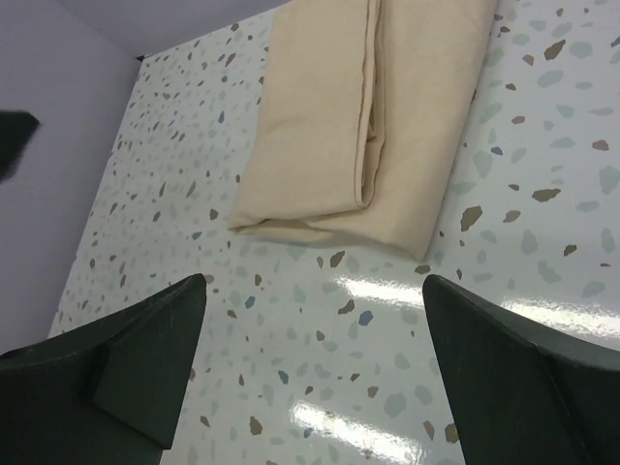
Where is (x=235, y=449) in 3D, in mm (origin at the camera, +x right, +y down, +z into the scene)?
(-83, 214, 385)

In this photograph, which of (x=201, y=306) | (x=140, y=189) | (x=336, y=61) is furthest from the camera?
(x=140, y=189)

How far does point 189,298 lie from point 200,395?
353 mm

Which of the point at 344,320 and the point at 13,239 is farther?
the point at 13,239

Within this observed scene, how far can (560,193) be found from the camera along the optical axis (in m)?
0.291

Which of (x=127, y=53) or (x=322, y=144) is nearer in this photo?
(x=322, y=144)

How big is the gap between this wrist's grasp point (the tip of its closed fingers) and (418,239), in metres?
0.193

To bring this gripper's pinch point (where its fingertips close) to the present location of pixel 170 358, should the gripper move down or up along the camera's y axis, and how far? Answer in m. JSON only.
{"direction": "down", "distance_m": 0.018}

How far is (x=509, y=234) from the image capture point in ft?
0.993

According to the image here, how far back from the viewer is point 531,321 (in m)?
0.097

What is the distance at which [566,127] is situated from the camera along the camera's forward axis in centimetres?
30.2

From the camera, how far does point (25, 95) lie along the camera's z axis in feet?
2.195

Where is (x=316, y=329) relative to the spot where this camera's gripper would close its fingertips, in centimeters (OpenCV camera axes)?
(0.0, 7.2, 22.4)

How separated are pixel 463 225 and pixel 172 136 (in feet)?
1.631

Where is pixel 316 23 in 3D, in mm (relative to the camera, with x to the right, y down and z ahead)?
(-2, -248, 437)

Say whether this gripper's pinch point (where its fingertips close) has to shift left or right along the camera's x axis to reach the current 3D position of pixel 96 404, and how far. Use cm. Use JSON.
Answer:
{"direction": "left", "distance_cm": 4.3}

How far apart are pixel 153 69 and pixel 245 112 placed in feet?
1.109

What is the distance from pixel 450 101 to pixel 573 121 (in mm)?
96

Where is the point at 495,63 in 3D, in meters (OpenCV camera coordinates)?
(0.165, -0.163, 0.351)

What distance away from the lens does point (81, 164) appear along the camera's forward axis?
0.747 meters

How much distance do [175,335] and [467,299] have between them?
89mm

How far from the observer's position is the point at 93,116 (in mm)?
761

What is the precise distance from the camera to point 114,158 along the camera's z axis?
2.364ft

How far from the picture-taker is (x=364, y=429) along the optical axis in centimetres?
32.0

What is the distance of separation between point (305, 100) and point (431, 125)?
14.9 cm

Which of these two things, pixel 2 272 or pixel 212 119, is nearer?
pixel 212 119

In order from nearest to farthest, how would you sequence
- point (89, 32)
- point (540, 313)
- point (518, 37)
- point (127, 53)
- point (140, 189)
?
point (540, 313) → point (518, 37) → point (140, 189) → point (89, 32) → point (127, 53)
